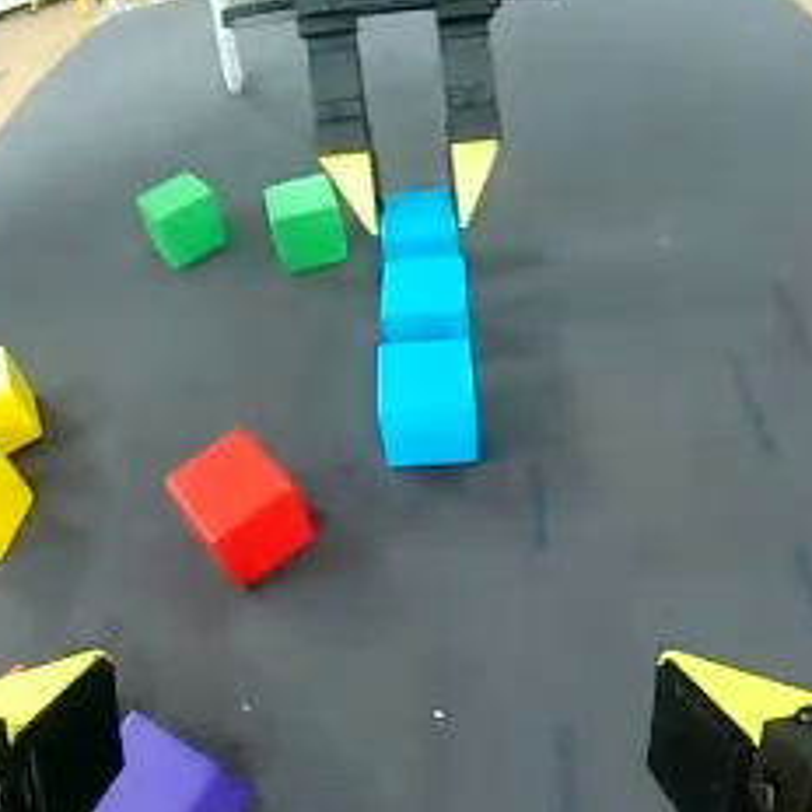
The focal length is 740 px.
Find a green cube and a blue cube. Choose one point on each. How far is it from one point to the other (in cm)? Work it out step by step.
Green cube: pixel (183, 218), depth ≈ 32.3 cm
Blue cube: pixel (432, 428), depth ≈ 23.3 cm
Offset in the image plane ≈ 14.6 cm
Depth offset = 32.3 - 23.3 = 9.0 cm
Total distance = √(offset in the image plane² + depth offset²) = √(14.6² + 9.0²) = 17.2 cm
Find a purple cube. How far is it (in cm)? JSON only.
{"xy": [173, 806], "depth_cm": 15.0}
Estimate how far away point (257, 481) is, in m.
0.213
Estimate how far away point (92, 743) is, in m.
0.091
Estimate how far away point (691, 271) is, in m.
0.298
